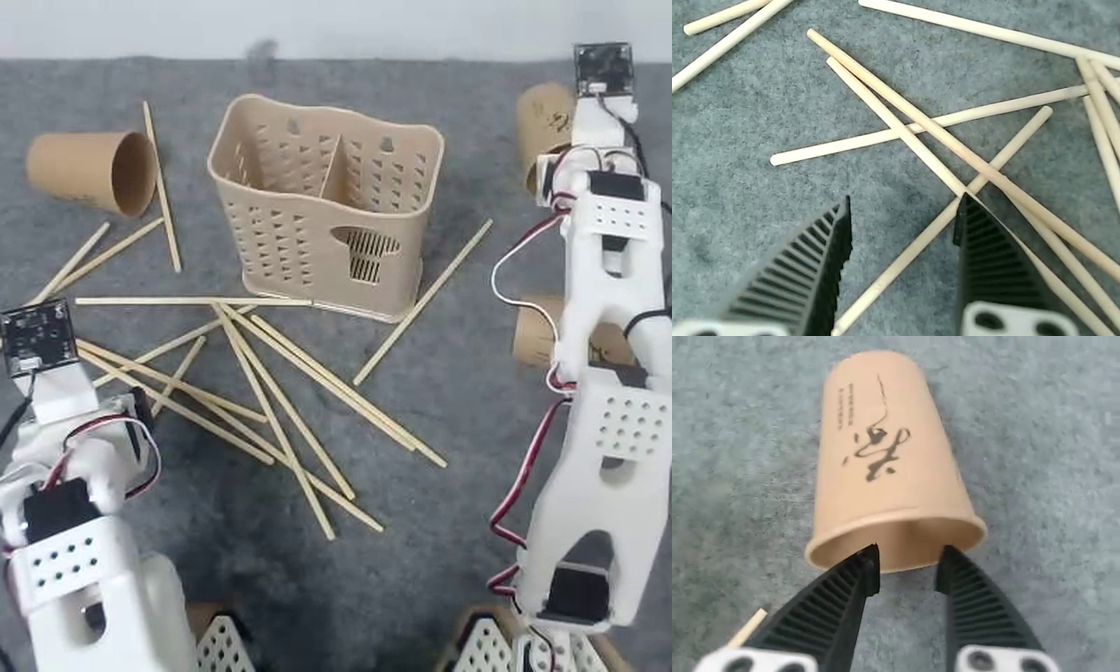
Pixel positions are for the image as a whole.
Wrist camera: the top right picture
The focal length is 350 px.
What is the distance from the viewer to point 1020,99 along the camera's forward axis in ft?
0.540

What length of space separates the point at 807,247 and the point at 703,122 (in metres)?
0.107

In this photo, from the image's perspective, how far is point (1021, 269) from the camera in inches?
3.63

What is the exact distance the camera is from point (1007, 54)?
0.172 meters

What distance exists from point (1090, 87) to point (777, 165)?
0.148 meters

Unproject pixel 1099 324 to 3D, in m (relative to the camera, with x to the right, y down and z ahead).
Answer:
(0.082, 0.063, 0.143)

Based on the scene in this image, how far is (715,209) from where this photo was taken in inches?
6.33

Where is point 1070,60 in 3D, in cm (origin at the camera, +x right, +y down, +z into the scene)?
(8.3, -5.1, 17.0)

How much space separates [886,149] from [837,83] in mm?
41

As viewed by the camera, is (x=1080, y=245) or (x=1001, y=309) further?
(x=1080, y=245)

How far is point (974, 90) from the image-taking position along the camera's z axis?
6.64 inches

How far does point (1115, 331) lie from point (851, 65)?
6.39 inches

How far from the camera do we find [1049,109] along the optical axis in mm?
162

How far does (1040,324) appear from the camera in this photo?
7.5 centimetres

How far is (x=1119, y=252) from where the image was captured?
15.2 centimetres

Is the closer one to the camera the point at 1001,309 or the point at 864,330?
the point at 1001,309
